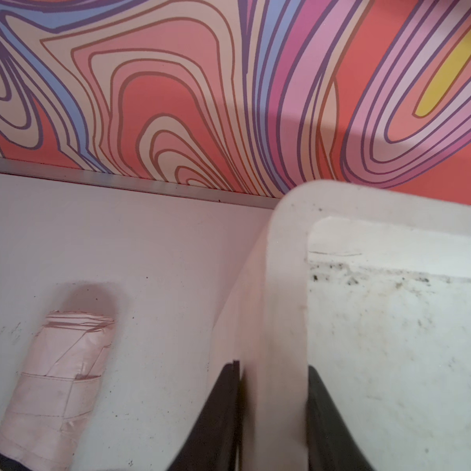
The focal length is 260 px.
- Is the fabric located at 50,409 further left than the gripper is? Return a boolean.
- True
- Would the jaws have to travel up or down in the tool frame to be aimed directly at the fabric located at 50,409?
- Down.
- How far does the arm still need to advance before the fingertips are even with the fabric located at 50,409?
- ~78 millimetres.
